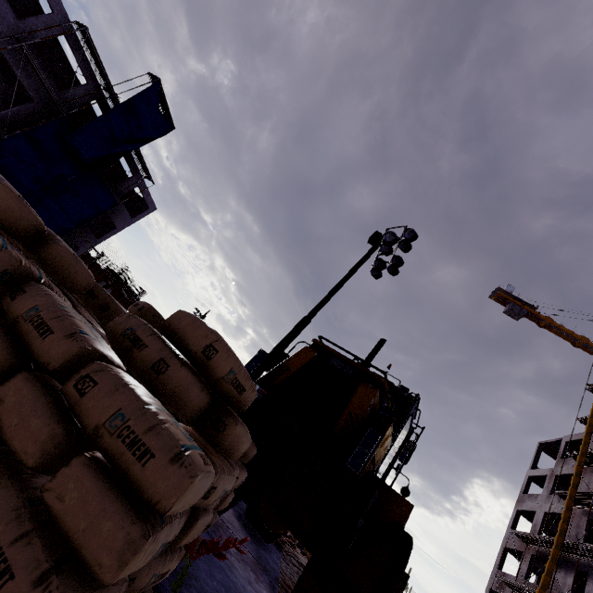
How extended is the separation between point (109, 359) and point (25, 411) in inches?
13.0

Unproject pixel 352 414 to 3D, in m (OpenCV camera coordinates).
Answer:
(0.69, 1.46, 3.67)

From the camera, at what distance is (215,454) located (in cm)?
148

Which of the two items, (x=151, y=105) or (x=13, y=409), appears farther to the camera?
(x=151, y=105)

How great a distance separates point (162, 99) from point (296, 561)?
33.1 m

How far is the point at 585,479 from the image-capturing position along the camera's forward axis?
26.6 meters

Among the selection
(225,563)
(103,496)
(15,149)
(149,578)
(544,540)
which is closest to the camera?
(103,496)

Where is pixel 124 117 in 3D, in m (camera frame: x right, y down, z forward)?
(-13.81, -14.41, 23.83)

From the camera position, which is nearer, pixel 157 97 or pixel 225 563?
pixel 225 563

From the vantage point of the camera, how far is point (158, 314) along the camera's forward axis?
2.94 m

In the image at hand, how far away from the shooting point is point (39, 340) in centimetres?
118

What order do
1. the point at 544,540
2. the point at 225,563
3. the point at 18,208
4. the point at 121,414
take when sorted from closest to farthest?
the point at 121,414 → the point at 18,208 → the point at 225,563 → the point at 544,540

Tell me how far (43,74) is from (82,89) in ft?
11.5

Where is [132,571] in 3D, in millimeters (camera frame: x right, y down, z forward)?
(-496, 828, 894)

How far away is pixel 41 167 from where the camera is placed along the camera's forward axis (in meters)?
21.7

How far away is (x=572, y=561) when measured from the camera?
904 inches

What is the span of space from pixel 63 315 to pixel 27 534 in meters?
0.77

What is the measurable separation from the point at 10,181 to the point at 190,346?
28841 mm

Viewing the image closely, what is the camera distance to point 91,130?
22484mm

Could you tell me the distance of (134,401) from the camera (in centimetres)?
105

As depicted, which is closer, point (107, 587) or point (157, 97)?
point (107, 587)

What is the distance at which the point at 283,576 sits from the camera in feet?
21.7

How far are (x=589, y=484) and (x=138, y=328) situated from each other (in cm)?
3952
